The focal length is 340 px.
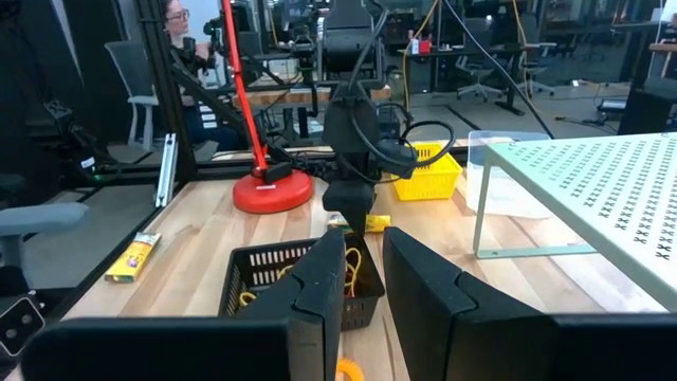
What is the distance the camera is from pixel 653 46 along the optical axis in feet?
9.577

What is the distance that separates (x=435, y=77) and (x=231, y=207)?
14.027ft

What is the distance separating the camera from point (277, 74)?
1827 millimetres

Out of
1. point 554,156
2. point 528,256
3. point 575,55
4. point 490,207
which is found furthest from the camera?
point 575,55

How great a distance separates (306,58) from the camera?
5.333 ft

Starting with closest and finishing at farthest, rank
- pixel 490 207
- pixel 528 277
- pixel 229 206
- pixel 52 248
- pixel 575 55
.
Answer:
pixel 528 277 → pixel 490 207 → pixel 229 206 → pixel 52 248 → pixel 575 55

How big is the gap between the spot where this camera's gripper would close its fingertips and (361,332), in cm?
27.5

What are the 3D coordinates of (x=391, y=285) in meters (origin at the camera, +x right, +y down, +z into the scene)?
(0.016, 0.027, 0.097)

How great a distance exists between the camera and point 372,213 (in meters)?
0.570

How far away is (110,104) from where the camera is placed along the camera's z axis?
3355mm

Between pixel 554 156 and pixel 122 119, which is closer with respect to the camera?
pixel 554 156

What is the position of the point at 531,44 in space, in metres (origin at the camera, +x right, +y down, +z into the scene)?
(2.006, -1.472, 3.514)

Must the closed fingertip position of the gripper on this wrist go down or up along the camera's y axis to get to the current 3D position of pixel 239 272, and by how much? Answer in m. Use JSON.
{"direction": "down", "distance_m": 0.078}

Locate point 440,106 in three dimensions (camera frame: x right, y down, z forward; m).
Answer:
(1.214, -0.954, 4.017)

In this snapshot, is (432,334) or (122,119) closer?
(432,334)

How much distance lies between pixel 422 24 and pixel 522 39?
3.357 feet

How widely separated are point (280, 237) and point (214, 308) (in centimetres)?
15.4

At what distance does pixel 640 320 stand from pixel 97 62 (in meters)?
4.093

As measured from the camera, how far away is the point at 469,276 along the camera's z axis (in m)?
0.073

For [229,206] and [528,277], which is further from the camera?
[229,206]

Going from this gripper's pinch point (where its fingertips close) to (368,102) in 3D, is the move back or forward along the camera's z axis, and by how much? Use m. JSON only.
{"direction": "forward", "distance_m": 0.254}

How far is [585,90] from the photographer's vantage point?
3913 mm

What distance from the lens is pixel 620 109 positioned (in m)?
3.427

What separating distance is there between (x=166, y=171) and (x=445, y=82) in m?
4.317

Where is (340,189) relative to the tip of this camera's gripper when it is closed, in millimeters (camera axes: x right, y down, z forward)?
(-6, -17, 314)

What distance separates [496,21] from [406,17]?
934 mm

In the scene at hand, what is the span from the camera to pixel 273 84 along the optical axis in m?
1.733
